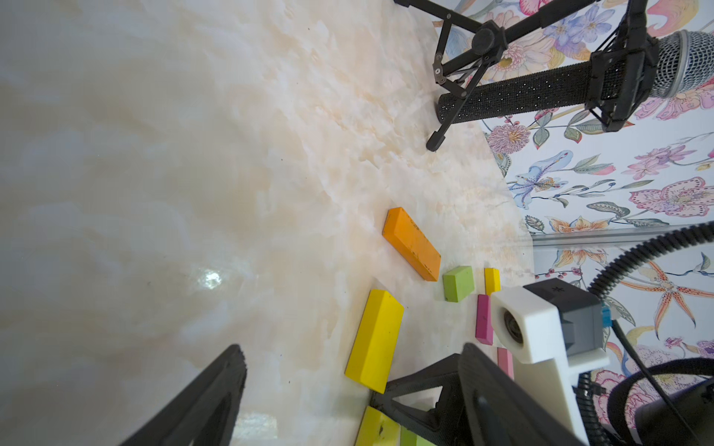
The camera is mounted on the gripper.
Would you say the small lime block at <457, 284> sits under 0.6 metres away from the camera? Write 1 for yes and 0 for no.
1
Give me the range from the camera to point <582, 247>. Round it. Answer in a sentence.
I'd say 0.78 metres.
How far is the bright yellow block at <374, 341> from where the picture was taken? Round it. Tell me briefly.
Depth: 0.18 metres.
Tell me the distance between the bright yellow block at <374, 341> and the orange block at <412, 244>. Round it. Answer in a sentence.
My estimate is 0.09 metres.
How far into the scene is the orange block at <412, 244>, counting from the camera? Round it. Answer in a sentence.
It's about 0.23 metres away.
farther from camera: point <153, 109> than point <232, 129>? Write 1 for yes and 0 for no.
0
